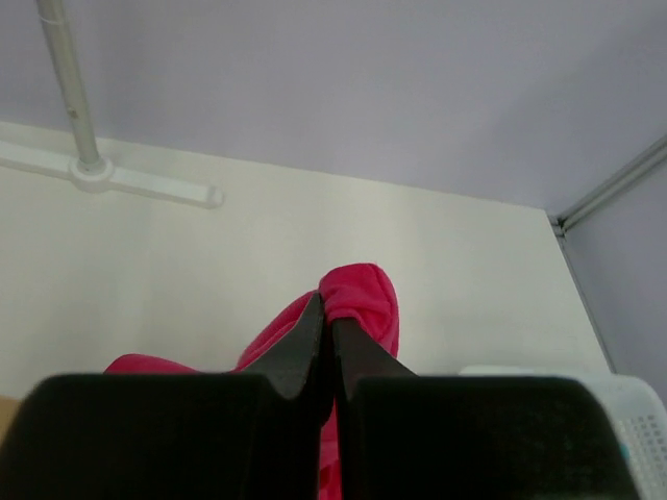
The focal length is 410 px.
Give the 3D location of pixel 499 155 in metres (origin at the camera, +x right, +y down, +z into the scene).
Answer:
(0.306, -0.182, 0.751)

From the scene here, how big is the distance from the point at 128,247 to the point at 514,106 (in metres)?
0.630

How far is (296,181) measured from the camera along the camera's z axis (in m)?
0.726

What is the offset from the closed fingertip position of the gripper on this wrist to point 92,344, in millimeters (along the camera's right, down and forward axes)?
(-295, 91, 343)

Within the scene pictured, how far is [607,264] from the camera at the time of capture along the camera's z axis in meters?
0.846

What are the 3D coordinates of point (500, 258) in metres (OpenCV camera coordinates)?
(0.322, 0.010, 0.786)

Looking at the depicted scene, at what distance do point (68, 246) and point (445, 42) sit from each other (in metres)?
0.581

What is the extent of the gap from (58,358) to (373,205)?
53.0 centimetres

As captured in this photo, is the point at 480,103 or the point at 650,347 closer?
the point at 480,103

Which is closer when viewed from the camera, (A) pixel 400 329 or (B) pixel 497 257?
(A) pixel 400 329

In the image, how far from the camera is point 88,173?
57.7cm

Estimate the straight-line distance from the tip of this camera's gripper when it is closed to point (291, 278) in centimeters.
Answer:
47.9

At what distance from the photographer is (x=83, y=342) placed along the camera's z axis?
49.0cm

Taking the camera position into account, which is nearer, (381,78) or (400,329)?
(381,78)

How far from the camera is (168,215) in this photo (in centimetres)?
61.4

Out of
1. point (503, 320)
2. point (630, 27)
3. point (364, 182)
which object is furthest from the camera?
point (364, 182)

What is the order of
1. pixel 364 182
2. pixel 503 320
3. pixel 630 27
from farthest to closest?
pixel 364 182
pixel 503 320
pixel 630 27

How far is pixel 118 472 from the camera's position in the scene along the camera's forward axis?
0.097 feet

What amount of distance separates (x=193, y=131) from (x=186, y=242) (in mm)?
185

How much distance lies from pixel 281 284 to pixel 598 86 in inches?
22.97

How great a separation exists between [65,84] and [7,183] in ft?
0.681

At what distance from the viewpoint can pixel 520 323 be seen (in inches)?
28.35

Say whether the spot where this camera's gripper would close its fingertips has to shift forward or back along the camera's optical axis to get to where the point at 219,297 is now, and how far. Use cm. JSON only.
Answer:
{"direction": "forward", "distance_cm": 42.3}

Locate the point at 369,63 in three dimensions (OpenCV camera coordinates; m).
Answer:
(0.048, -0.268, 0.566)

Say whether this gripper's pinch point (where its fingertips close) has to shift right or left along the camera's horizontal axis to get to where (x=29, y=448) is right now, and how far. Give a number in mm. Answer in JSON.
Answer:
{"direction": "left", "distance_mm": 21}

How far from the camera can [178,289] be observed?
560 mm

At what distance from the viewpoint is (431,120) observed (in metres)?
0.666
